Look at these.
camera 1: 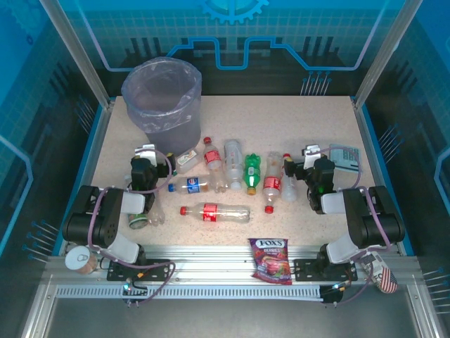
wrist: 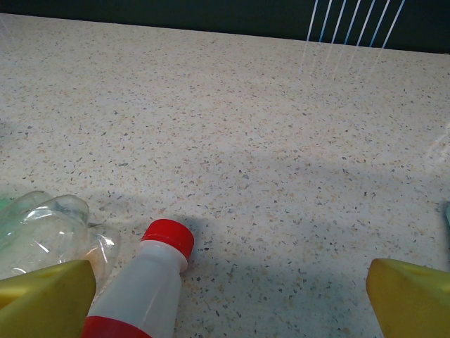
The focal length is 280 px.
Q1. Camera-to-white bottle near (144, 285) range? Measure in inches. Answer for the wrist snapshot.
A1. 5 inches

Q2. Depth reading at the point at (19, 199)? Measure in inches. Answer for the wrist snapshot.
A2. 8 inches

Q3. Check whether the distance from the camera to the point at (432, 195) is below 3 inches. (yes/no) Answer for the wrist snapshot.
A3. no

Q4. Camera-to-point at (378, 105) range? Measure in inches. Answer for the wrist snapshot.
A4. 12 inches

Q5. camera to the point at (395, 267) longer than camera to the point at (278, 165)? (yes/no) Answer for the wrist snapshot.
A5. no

